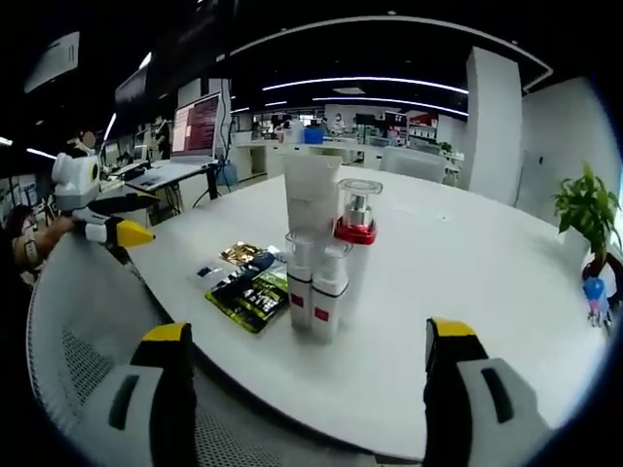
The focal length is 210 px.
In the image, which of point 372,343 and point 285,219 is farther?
point 285,219

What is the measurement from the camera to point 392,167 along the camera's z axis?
1206mm

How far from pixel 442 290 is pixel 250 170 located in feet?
12.98

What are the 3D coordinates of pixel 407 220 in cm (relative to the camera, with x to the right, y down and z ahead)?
(25.5, -3.4, 49.3)

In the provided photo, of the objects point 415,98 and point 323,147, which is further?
point 415,98

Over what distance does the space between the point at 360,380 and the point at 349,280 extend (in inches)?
4.20

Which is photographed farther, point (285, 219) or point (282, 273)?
point (285, 219)

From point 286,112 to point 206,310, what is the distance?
234.45 inches

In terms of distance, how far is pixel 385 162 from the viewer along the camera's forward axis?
1224 millimetres

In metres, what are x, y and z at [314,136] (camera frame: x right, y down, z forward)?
(0.081, -1.454, 2.854)

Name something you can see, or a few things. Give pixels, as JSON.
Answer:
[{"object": "chair", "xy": [78, 350]}]

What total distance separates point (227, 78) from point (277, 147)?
2730mm

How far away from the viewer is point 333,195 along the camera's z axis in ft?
0.57

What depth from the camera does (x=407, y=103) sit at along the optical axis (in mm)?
4186

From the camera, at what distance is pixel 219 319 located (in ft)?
0.75

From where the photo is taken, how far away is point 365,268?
0.596ft

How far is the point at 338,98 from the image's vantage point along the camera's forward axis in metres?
4.69

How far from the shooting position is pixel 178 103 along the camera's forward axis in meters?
3.23
